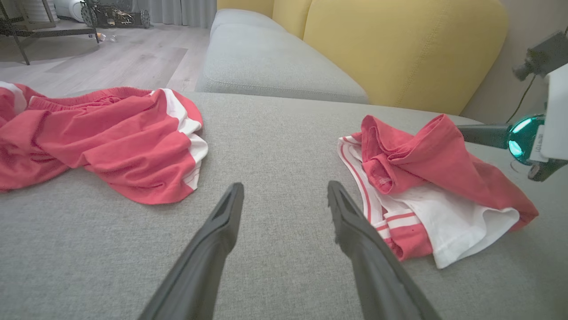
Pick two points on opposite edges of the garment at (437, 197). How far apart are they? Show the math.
Actual size ≈ 18.8 cm
Opposite edges: (369, 116), (481, 249)
Size in pixels = sqrt((481 - 369)^2 + (249 - 116)^2) = 174 px
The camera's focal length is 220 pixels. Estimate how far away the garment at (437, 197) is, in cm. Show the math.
Depth = focal length * actual size / size in pixels = 220 * 18.8 / 174 = 23.8 cm
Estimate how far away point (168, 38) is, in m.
2.296
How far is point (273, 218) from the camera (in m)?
0.210
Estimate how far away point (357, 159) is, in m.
0.296
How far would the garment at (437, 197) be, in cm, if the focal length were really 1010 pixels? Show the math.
Depth = focal length * actual size / size in pixels = 1010 * 18.8 / 174 = 109.1 cm
